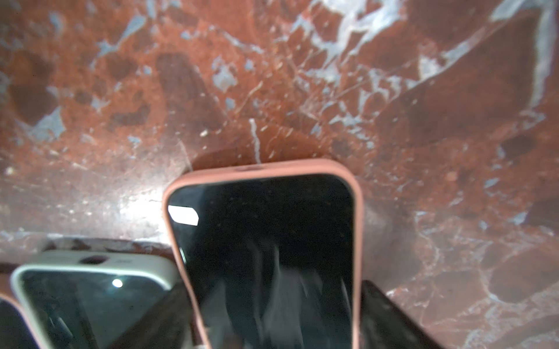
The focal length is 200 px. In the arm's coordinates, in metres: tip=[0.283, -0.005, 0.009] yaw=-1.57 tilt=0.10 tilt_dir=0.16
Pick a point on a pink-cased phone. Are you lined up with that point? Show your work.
Pink-cased phone: at (313, 166)
Going straight down, the gripper lands at: (274, 287)
Offset right in the image: about 0.014 m
Offset up in the image: about 0.059 m
Image right, in the arm's axes = (cos(yaw), sin(yaw)) = (cos(-1.57), sin(-1.57)) = (0.001, -1.000)
Image up, in the arm's axes = (-sin(yaw), cos(yaw)) = (1.000, 0.001)
Move = offset right * image right + offset up * image up = 0.014 * (0.001, -1.000) + 0.059 * (1.000, 0.001) = (0.059, -0.014) m
New position = tip + move = (0.283, -0.005) + (0.059, -0.014) = (0.342, -0.019) m
Distance to move = sqrt(0.059^2 + (-0.014)^2) = 0.061 m
Lined up (within 0.02 m)? 0.061 >= 0.02, so no
